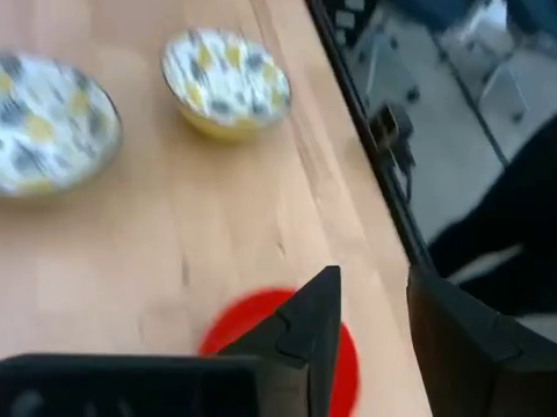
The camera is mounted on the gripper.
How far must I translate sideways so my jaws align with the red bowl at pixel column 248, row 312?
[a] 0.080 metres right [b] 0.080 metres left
[b] 0.080 metres left
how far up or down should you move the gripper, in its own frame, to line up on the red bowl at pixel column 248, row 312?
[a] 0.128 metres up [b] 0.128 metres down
[b] 0.128 metres down
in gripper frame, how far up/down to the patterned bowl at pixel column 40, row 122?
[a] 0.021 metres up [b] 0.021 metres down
[a] 0.021 metres up
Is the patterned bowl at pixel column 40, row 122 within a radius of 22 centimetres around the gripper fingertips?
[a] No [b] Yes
[a] No
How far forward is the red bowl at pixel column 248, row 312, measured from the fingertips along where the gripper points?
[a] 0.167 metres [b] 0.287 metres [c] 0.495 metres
[a] 0.167 metres
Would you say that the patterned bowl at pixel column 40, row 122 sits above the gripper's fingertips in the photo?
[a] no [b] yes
[b] yes
